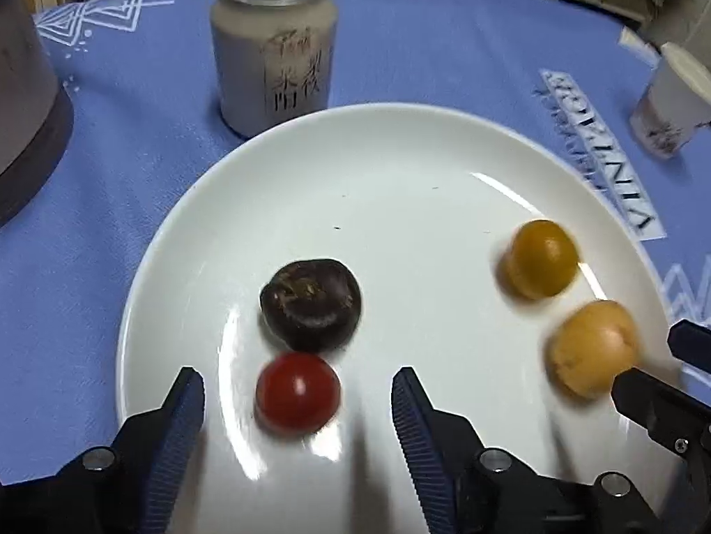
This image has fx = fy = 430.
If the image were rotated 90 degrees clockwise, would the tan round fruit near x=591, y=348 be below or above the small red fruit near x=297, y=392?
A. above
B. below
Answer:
B
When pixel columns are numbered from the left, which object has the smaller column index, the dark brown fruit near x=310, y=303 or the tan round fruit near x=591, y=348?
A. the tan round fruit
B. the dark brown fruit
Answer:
B
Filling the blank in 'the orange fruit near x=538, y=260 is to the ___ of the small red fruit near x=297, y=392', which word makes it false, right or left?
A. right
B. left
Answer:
B
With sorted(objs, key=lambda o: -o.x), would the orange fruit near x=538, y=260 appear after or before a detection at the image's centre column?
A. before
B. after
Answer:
A
